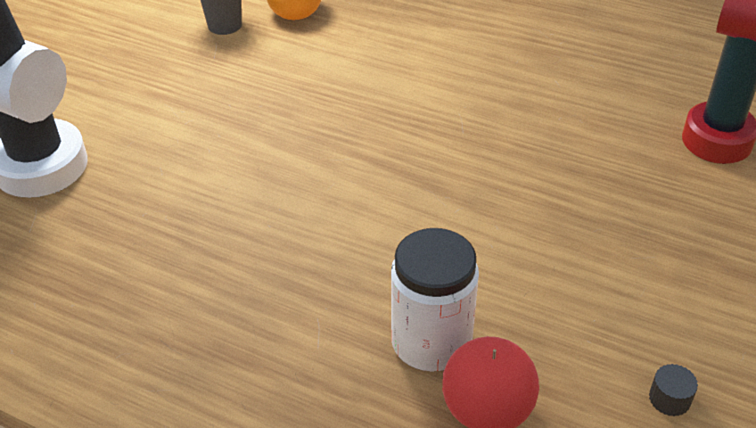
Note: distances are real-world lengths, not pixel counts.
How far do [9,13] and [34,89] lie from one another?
0.256ft

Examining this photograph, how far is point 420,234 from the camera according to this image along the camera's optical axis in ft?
2.577

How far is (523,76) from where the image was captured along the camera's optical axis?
3.745 feet

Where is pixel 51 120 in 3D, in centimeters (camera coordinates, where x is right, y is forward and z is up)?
(-34.7, 97.9, 9.9)

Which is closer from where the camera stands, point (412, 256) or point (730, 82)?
point (412, 256)

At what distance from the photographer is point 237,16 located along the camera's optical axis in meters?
1.206

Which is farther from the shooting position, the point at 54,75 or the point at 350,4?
the point at 350,4

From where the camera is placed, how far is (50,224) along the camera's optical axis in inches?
38.07

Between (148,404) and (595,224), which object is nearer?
(148,404)

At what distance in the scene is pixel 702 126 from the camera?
101.3 centimetres

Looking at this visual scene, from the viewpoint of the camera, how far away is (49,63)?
92.8 centimetres

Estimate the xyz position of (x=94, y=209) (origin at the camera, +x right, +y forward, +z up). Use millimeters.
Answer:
(-303, 981, 4)

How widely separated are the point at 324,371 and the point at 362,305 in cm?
8.4

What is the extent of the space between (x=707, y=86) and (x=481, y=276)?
0.427 m

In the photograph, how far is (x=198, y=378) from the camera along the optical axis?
82.5 cm

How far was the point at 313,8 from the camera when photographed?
121.4 centimetres

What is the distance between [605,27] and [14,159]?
751mm
